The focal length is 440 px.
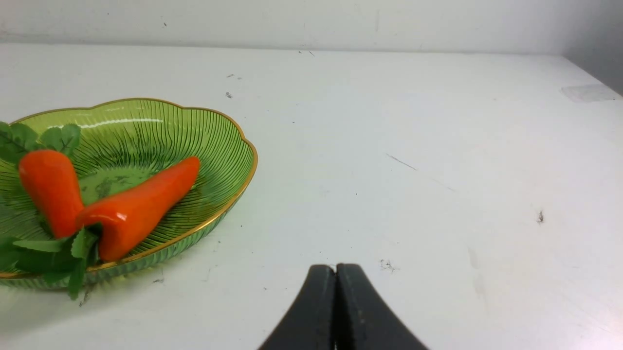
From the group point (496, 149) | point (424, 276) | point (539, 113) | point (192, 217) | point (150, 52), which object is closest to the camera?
point (424, 276)

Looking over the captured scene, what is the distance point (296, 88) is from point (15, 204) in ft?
1.172

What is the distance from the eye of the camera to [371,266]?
0.329 metres

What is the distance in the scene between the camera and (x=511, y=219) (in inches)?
15.08

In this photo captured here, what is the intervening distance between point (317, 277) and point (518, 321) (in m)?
0.238

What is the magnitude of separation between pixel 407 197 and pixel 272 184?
0.414 ft

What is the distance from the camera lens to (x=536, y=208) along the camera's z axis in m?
0.397

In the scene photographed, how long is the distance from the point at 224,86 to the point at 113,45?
25.4 cm

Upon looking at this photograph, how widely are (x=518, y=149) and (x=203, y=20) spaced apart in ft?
1.699

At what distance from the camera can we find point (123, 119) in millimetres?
446

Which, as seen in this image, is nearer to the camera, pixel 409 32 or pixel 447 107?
pixel 447 107

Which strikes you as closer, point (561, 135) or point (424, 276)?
point (424, 276)

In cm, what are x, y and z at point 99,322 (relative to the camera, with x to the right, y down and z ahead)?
(-14.1, 8.9, 28.2)

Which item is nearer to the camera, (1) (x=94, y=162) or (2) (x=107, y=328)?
(2) (x=107, y=328)

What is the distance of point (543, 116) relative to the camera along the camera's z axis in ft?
1.824

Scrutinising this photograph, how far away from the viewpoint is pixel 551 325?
0.953 ft

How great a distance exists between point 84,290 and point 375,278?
0.201 metres

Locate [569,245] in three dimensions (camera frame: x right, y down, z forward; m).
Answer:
(0.200, 0.050, 0.357)

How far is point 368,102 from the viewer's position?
0.576m

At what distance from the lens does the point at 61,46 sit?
711 millimetres

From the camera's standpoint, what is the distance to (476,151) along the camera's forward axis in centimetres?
47.9

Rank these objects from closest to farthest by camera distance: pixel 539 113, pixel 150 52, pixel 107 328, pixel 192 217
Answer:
pixel 107 328, pixel 192 217, pixel 539 113, pixel 150 52

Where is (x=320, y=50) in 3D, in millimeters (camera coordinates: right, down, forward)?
(0, -222, 741)
